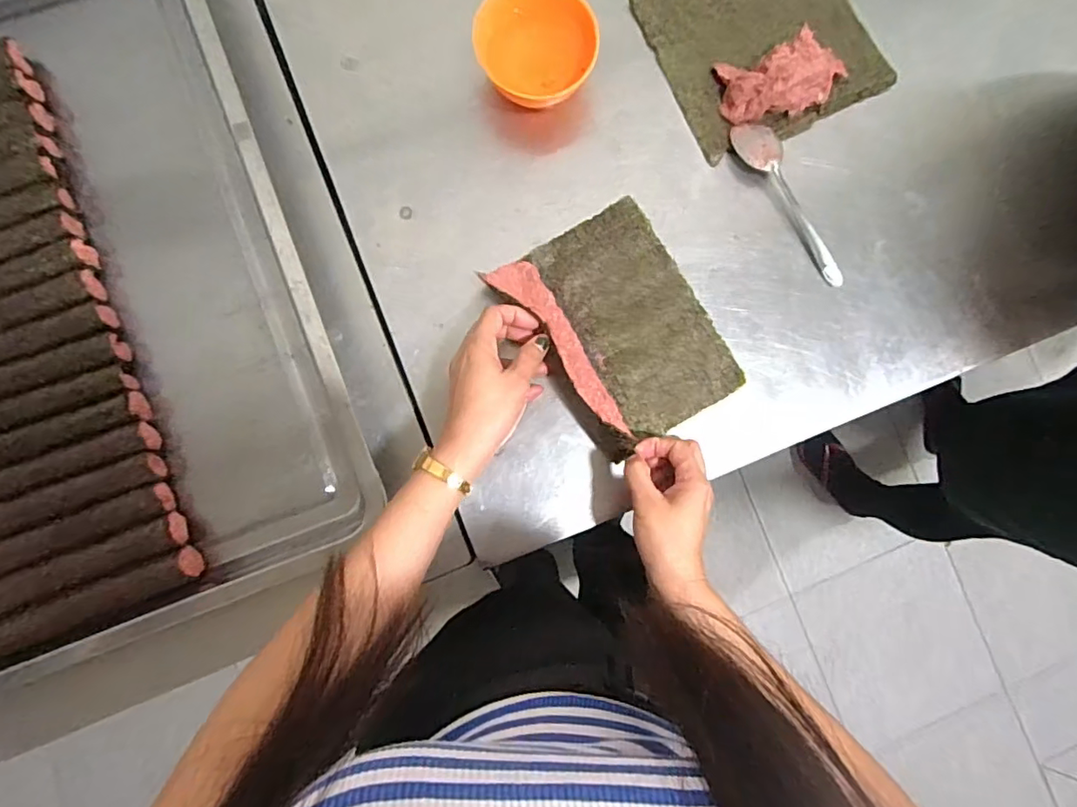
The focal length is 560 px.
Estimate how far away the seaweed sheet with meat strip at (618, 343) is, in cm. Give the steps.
Opposite edges: (557, 236), (676, 427)
True size parallel to the image plane ≈ 19.4 cm
Apparent size = sqrt((676 - 557)^2 + (427 - 236)^2) = 225 px
Distance = focal length * true size / apparent size = 560 * 19.4 / 225 = 48.3 cm
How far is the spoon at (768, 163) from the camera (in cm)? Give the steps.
Opposite edges: (731, 128), (842, 286)
True size parallel to the image plane ≈ 17.8 cm
Apparent size = sqrt((842 - 731)^2 + (286 - 128)^2) = 193 px
Distance = focal length * true size / apparent size = 560 * 17.8 / 193 = 51.6 cm
